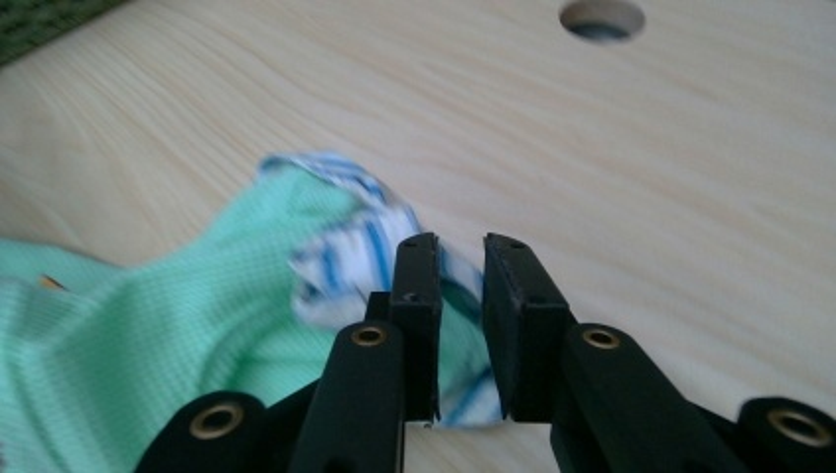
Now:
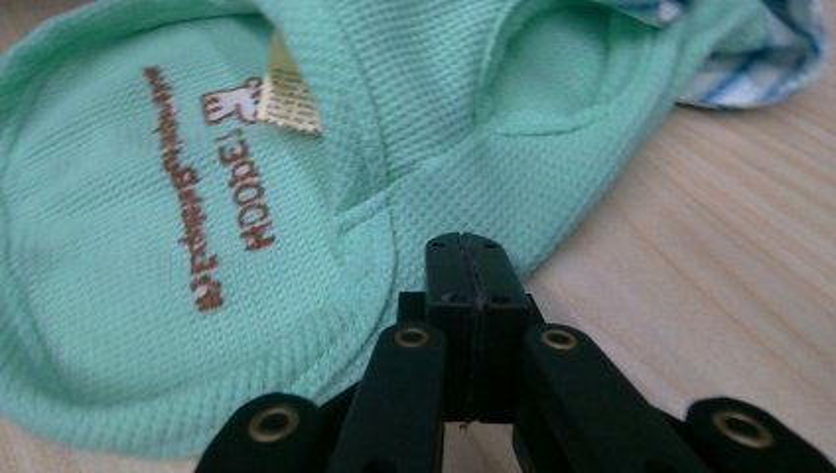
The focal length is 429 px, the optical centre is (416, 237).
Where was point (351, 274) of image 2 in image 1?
out of view
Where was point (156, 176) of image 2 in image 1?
out of view
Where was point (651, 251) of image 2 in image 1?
hidden
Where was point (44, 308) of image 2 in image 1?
out of view
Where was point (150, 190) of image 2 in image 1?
out of view
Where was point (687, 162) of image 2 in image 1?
hidden
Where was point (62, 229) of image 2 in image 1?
out of view
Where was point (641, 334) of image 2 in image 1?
out of view
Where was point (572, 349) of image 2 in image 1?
on the gripper
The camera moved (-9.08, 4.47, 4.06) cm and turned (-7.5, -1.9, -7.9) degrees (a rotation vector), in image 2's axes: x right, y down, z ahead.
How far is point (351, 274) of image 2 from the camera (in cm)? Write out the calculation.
In image 1: out of view, so can't triangulate
Depth by eye ≈ 9.8 cm
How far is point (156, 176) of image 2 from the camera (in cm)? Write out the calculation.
In image 1: out of view, so can't triangulate
Depth by eye ≈ 12.1 cm
